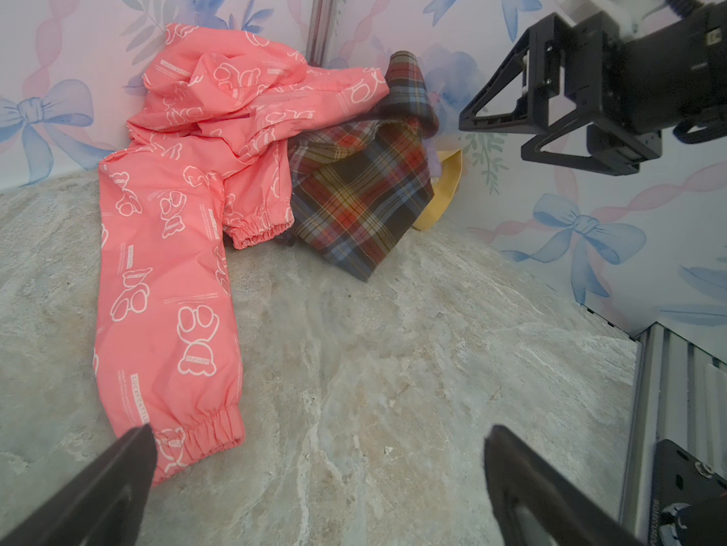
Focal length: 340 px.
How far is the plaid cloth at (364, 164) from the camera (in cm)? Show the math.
True size ~ 23.9 cm
Edge pixels: (303, 241), (425, 89)
Apparent size = sqrt((425 - 303)**2 + (241 - 89)**2) = 195 px
Distance from the camera = focal length * true size / apparent size = 340 * 23.9 / 195 = 41.7 cm
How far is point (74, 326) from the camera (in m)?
0.335
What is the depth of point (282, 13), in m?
0.638
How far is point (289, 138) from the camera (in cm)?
44.6
